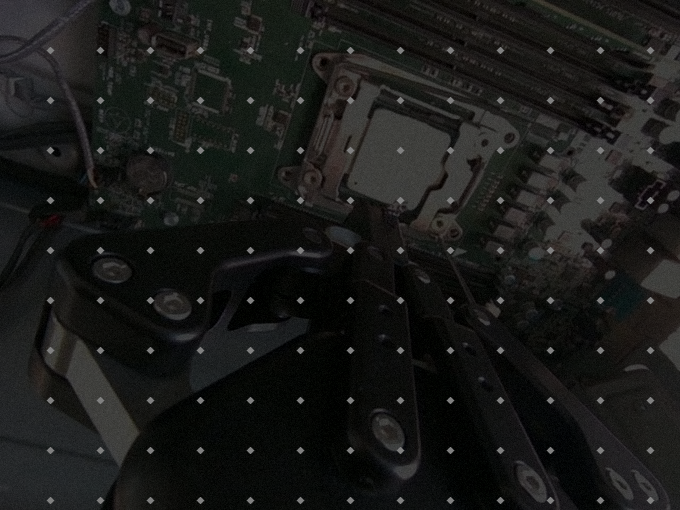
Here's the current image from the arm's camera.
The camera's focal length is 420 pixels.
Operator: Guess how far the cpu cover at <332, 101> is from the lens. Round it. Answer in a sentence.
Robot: That's 19 centimetres.
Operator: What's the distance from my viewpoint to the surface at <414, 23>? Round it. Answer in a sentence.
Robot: The surface at <414, 23> sits about 17 centimetres away.
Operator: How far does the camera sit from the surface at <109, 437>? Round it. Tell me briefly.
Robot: Approximately 7 centimetres.
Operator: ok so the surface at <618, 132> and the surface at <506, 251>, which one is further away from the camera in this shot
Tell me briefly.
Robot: The surface at <506, 251>.
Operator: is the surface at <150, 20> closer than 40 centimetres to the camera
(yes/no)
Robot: yes
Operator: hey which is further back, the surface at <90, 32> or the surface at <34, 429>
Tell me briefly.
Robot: The surface at <90, 32>, by depth.
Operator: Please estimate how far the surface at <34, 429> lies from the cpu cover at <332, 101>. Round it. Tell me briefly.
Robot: Best guess: 17 centimetres.
